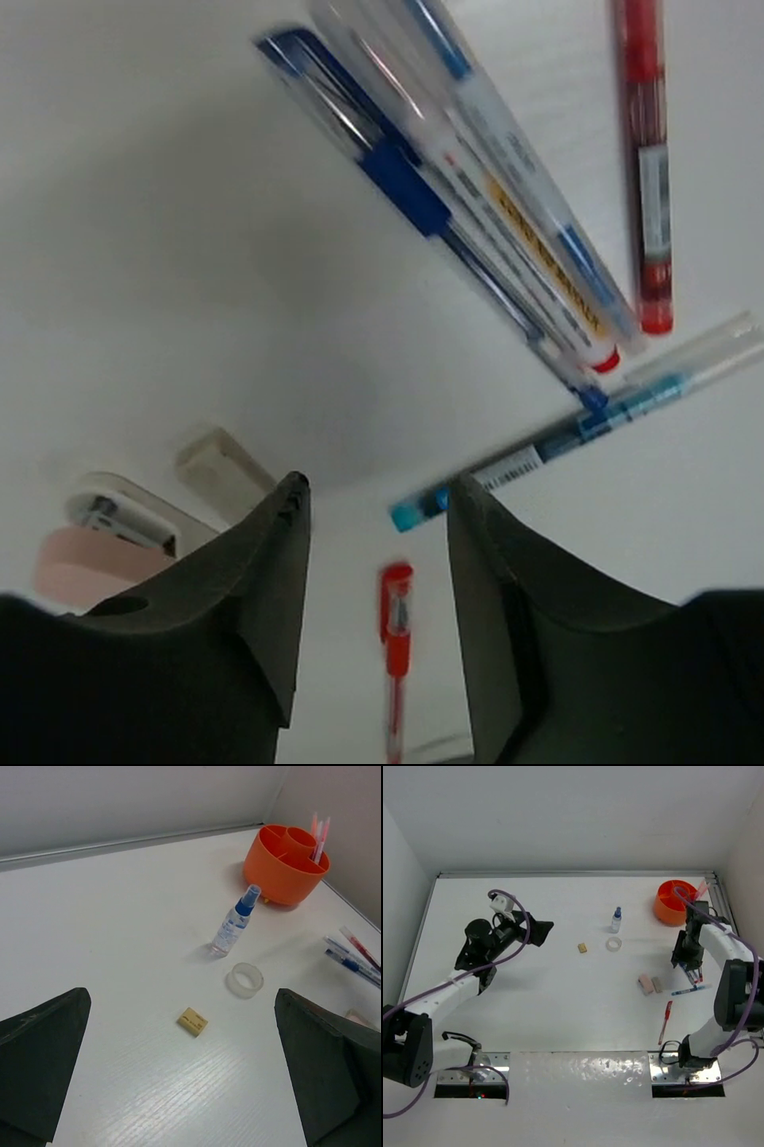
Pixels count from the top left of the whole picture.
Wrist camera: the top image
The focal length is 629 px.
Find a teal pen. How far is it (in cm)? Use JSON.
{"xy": [578, 421], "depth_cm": 21.4}
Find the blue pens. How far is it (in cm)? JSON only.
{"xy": [403, 184], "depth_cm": 16.7}
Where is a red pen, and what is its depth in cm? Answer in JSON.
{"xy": [644, 161], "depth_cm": 16.6}
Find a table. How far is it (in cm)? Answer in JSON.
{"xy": [109, 237], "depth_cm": 17.8}
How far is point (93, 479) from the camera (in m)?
0.223
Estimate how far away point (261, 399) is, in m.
0.209
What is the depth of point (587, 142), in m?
0.167
